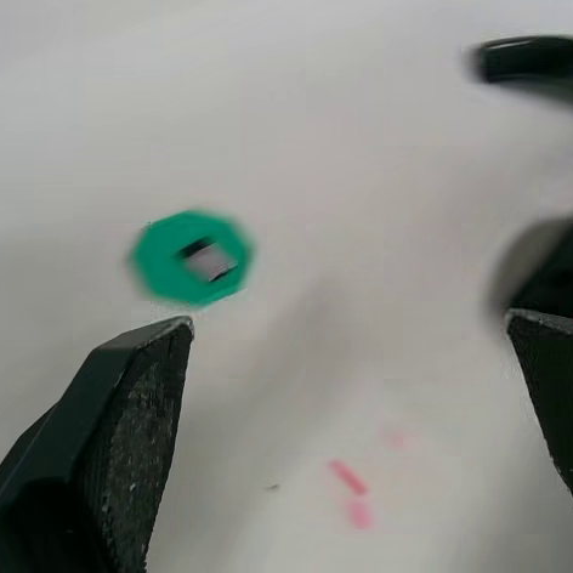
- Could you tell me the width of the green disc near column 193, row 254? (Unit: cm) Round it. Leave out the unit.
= 5
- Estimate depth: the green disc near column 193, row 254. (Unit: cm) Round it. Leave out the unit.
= 19
